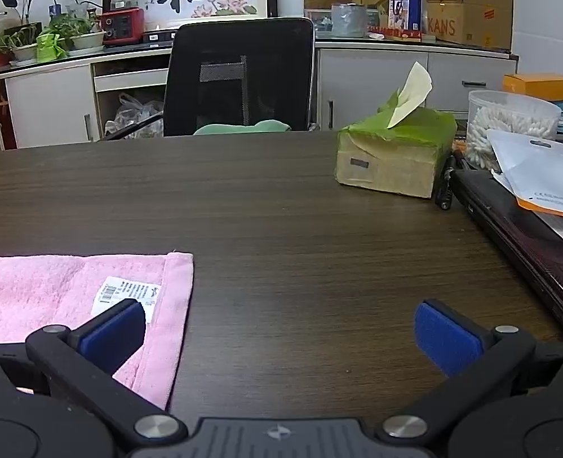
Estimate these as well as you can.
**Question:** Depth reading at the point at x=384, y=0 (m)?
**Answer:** 1.78 m

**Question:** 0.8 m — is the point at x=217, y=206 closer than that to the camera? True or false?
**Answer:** true

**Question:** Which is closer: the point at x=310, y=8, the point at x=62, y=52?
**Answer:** the point at x=62, y=52

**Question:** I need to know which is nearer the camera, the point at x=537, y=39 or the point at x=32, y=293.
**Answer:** the point at x=32, y=293

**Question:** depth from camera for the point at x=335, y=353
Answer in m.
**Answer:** 0.21 m

